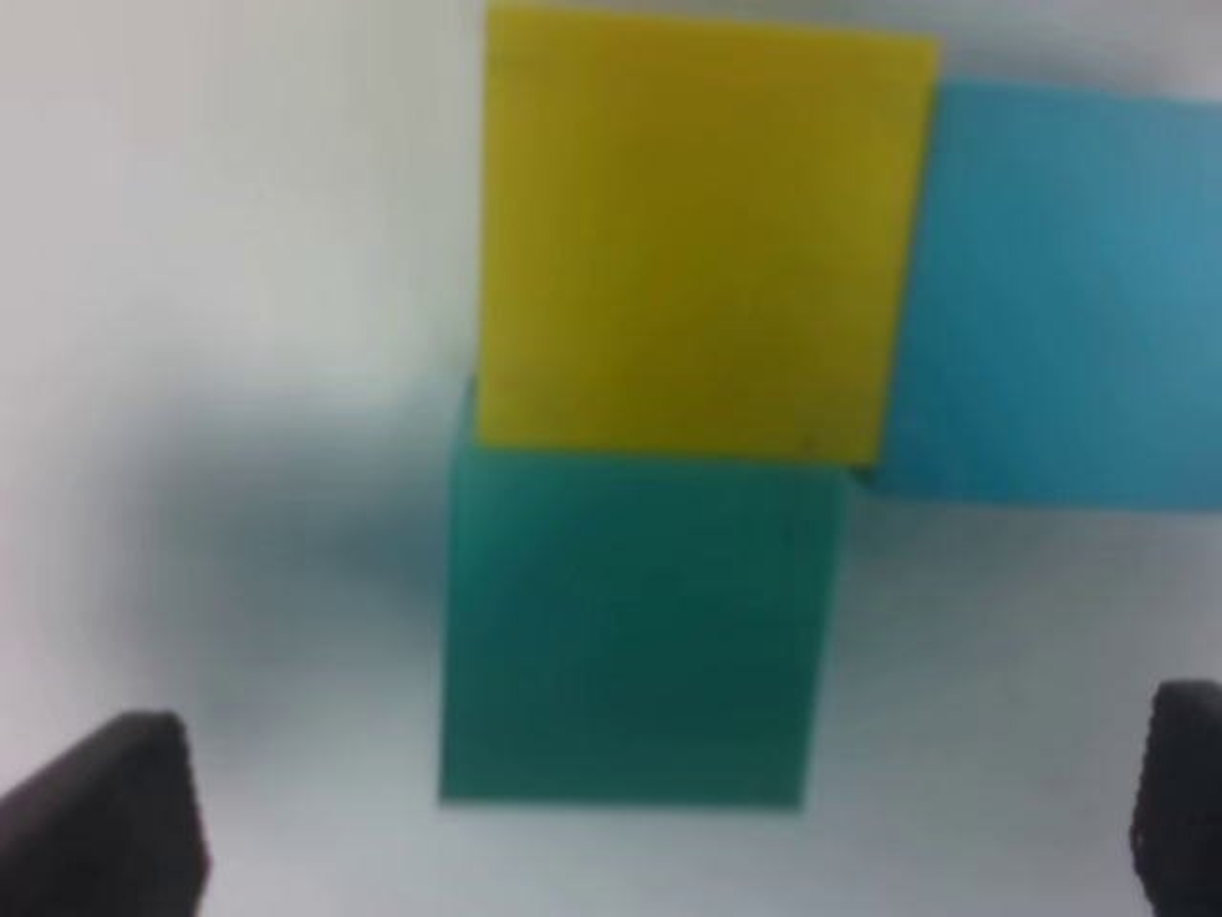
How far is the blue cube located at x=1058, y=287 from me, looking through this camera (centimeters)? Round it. Around 12 cm.
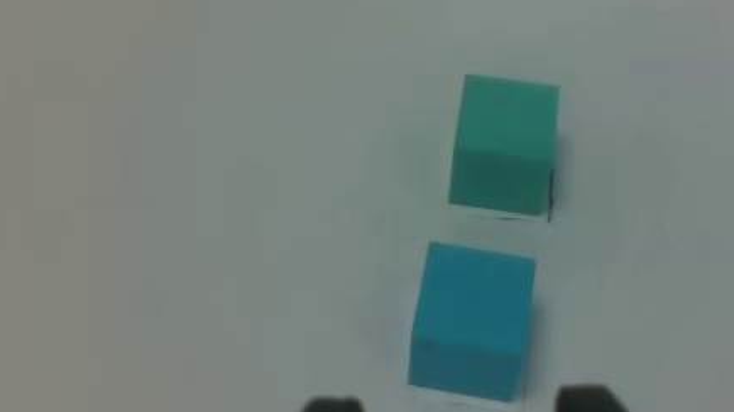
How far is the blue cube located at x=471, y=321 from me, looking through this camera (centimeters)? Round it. Around 36 cm.
